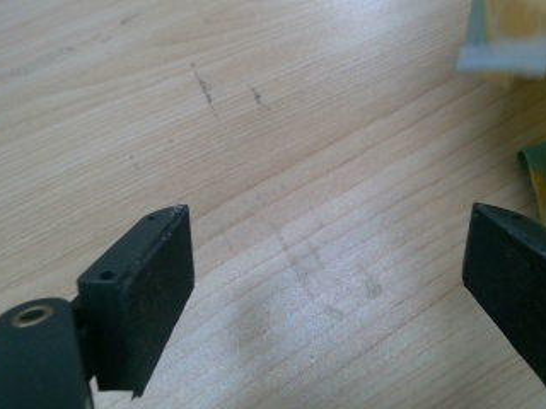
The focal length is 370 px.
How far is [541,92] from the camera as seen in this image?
0.500 feet

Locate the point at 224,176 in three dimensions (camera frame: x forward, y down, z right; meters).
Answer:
(0.157, -0.012, -0.020)

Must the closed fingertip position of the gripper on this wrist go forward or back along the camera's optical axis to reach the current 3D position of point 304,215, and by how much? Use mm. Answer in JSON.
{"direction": "forward", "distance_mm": 33}

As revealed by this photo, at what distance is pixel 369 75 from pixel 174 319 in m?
0.14

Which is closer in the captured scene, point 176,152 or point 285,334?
point 285,334

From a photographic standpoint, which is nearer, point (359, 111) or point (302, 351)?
point (302, 351)

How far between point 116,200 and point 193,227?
0.124 feet

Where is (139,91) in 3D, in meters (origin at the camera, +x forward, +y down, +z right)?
(0.184, -0.056, -0.066)

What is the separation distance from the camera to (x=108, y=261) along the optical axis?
7.2cm

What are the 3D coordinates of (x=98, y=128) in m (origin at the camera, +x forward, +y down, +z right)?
(0.178, -0.036, -0.083)

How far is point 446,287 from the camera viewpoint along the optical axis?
127mm

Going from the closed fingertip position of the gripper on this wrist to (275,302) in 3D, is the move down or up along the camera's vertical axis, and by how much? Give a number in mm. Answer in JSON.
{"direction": "down", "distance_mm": 29}

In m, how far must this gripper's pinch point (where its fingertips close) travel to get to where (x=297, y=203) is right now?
0.04

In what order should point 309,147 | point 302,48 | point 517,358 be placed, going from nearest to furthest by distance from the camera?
point 517,358
point 309,147
point 302,48

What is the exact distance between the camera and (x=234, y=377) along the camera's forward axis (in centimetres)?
12.5

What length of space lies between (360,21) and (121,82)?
12.4 centimetres

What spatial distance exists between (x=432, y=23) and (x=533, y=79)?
0.176ft

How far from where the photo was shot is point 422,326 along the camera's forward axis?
123 mm

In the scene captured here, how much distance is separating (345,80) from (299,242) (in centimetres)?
8.1

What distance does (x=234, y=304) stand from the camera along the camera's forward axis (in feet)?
0.44

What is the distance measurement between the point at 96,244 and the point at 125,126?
5.8 centimetres

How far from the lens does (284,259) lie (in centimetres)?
13.8

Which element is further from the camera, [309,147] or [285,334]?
[309,147]

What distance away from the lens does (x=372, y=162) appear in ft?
0.49

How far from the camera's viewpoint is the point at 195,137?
16.8 cm

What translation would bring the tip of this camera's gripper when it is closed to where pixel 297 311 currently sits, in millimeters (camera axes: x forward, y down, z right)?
(19, 31, -6)

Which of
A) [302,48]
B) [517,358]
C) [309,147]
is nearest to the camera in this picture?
[517,358]
